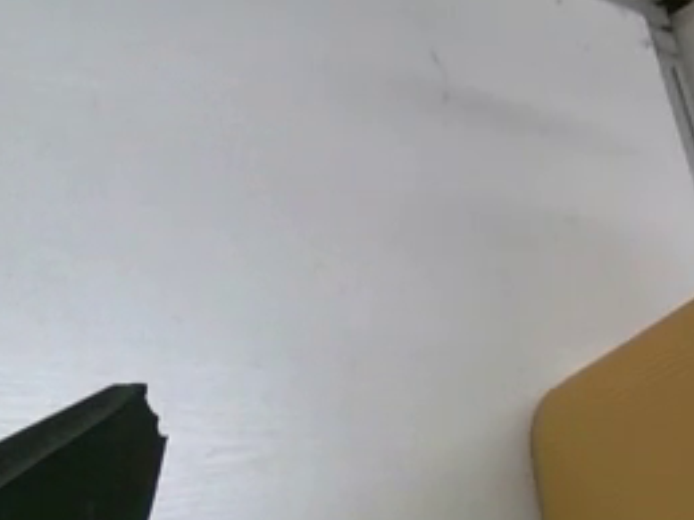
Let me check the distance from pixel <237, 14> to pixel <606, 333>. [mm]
318 millimeters

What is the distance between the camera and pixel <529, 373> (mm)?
649 millimeters

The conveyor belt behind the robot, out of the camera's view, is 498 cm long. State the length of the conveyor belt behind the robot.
498 cm

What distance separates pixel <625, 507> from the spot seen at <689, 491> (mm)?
46 millimeters

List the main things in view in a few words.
White surface, dark jagged-edged piece, tan round-cornered object, grey edging

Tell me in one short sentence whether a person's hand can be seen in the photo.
No, there is no hand in the photo.

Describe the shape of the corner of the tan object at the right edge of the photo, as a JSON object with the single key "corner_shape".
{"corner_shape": "rounded"}

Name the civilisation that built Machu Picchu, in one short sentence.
The Inca built Machu Picchu.

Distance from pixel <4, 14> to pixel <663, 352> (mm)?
380 millimeters

